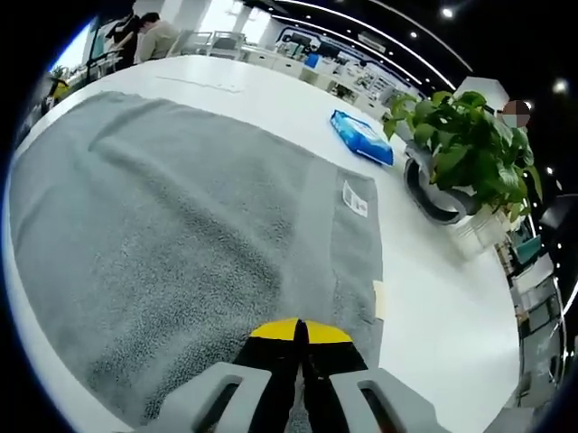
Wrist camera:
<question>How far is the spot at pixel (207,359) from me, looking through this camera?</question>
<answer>Approximately 79 mm.</answer>
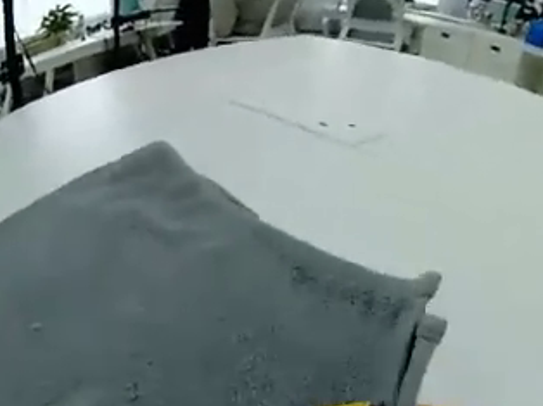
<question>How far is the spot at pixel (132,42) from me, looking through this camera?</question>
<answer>Approximately 2008 mm.</answer>
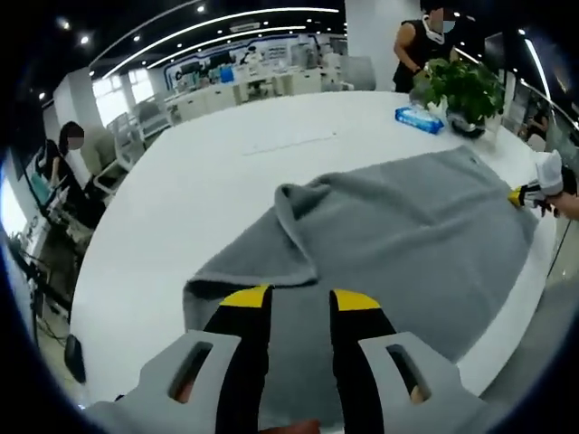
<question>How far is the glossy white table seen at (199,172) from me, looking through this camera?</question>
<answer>Approximately 396 mm.</answer>
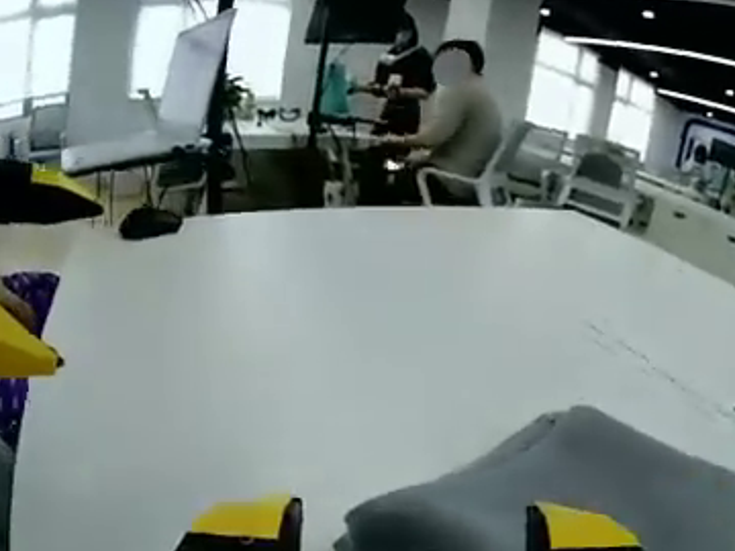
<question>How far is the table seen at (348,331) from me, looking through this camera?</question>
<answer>Approximately 393 mm.</answer>
